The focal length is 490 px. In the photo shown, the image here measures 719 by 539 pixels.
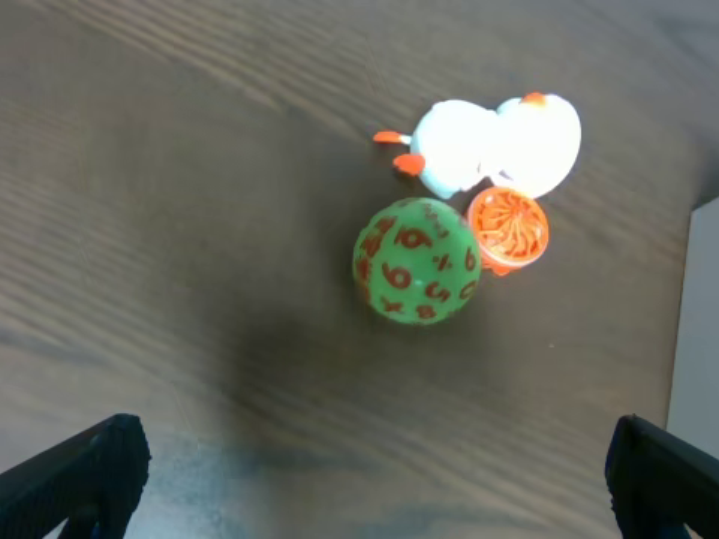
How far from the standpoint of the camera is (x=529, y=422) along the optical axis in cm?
27.6

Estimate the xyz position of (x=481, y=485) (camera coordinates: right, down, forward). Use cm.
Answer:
(6.6, 11.6, 25.9)

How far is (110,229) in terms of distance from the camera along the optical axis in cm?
26.7

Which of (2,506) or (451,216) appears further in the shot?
(451,216)

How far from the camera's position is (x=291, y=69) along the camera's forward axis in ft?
1.072

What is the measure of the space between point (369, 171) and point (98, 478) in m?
0.254

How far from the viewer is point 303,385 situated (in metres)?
0.259

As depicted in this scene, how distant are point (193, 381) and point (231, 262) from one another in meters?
0.067

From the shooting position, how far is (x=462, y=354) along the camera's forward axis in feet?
0.926

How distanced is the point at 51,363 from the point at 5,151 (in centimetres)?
12.4

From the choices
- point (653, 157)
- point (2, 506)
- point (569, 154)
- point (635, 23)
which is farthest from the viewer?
point (635, 23)

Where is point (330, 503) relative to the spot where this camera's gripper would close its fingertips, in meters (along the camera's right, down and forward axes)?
(-0.015, 0.083, 0.147)

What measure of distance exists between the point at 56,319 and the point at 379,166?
0.661 ft

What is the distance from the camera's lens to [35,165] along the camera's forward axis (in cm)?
27.1

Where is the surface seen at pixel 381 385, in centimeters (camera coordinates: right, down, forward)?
(1.2, 6.4, 26.7)

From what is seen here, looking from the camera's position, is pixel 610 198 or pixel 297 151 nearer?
pixel 297 151

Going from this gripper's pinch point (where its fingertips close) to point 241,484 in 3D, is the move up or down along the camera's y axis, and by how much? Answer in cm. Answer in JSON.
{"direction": "down", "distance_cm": 7.1}

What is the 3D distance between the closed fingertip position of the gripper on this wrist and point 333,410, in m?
0.168

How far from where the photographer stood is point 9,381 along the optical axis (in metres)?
0.233

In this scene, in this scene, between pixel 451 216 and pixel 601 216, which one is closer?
pixel 451 216

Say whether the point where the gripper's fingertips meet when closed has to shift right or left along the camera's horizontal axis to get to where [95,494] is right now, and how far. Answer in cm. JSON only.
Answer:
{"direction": "left", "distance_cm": 4.6}

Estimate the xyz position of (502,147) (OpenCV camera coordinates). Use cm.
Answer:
(8.3, -7.1, 28.1)

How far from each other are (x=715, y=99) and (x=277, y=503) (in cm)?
46.2

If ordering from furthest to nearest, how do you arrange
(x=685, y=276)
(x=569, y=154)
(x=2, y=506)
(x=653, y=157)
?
(x=653, y=157) → (x=685, y=276) → (x=569, y=154) → (x=2, y=506)

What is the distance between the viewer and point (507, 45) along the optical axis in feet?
1.235

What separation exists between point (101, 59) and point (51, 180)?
3.45 inches

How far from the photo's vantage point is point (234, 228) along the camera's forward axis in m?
0.281
